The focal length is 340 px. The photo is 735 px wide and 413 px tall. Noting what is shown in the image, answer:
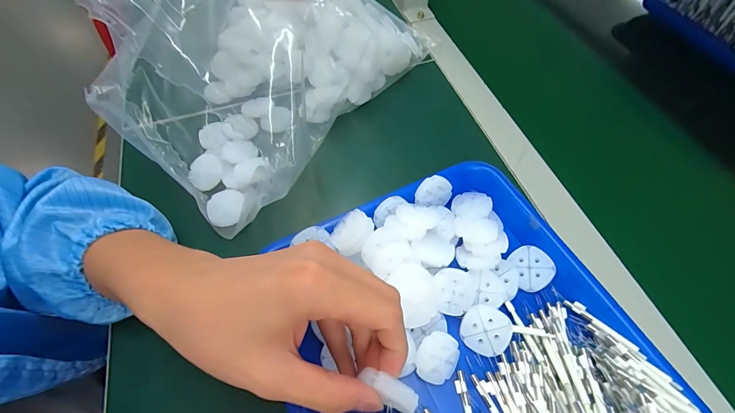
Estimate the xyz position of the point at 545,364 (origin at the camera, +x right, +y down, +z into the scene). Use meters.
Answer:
(0.129, 0.115, 0.249)

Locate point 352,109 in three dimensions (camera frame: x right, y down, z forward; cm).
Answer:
(-1.7, -11.3, 39.9)

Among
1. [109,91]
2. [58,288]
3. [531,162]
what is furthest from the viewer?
[531,162]

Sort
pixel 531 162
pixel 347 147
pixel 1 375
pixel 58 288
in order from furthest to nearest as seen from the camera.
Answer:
pixel 531 162
pixel 347 147
pixel 58 288
pixel 1 375

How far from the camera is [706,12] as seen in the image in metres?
0.430

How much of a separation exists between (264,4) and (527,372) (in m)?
0.479

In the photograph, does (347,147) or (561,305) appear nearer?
(561,305)

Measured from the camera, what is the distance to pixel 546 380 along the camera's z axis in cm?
24.6

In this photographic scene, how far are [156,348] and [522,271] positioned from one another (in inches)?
12.06

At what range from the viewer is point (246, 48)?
41.7 centimetres

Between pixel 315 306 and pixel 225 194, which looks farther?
pixel 225 194

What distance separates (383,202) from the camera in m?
0.299

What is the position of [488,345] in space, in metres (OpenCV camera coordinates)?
(0.090, 0.104, 0.257)

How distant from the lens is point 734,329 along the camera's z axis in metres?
0.611

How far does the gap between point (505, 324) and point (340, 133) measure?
0.260 m

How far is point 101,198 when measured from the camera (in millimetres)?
268

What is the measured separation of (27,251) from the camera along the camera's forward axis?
231mm

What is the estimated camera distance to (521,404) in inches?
9.40

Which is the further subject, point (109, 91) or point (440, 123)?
point (440, 123)

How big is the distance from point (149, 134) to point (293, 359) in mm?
261

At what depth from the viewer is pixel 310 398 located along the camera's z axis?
7.02 inches

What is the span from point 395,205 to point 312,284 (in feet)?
0.494

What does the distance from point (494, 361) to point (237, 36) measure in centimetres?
44.6
